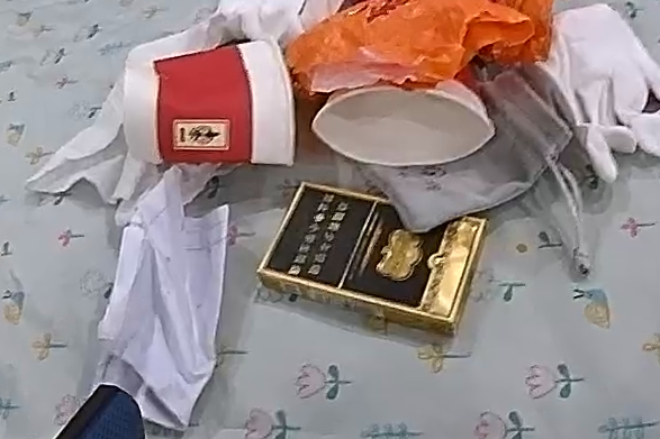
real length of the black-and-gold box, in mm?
94
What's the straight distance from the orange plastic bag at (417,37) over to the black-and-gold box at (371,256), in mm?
100
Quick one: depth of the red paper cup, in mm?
327
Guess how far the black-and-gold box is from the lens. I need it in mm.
307
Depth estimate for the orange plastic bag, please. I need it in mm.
304
